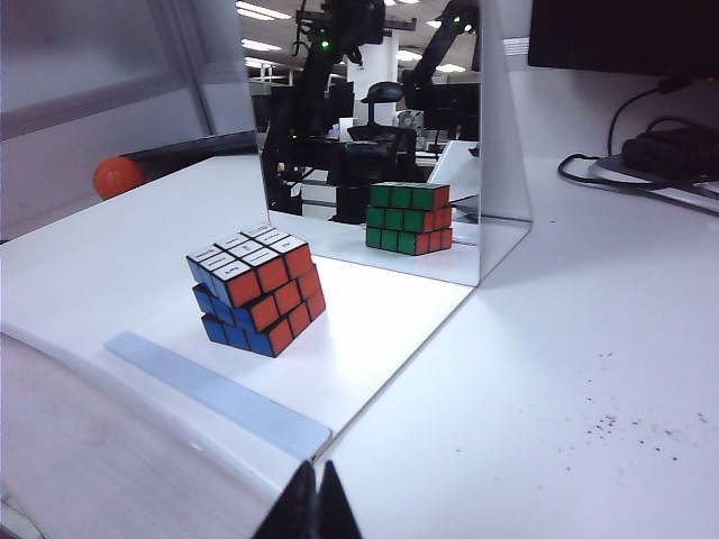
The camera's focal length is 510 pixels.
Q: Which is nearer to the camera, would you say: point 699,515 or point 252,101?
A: Point 699,515
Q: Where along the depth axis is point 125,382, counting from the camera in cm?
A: Around 30.8 cm
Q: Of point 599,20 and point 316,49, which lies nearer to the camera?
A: Point 316,49
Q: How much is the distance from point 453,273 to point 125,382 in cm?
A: Around 22.3 cm
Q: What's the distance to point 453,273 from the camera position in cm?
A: Around 36.3 cm
